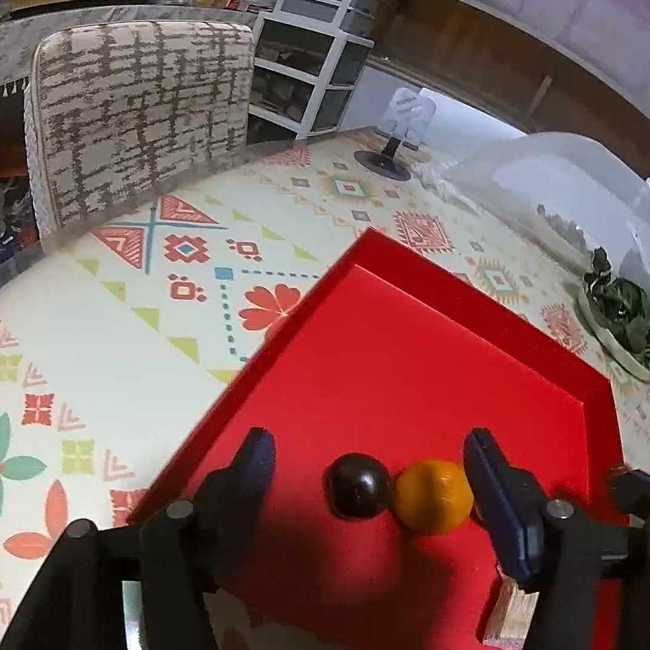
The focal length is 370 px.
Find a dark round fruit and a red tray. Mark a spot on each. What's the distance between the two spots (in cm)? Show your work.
Dark round fruit: pixel (358, 493), depth ≈ 13.4 cm
Red tray: pixel (404, 351), depth ≈ 23.6 cm
Offset in the image plane ≈ 5.7 cm
Depth offset = 23.6 − 13.4 = 10.2 cm
Straight-line distance = √(offset in the image plane² + depth offset²) = √(5.7² + 10.2²) = 11.7 cm
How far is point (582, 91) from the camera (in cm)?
107.0
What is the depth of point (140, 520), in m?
0.09
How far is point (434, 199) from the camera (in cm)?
44.9
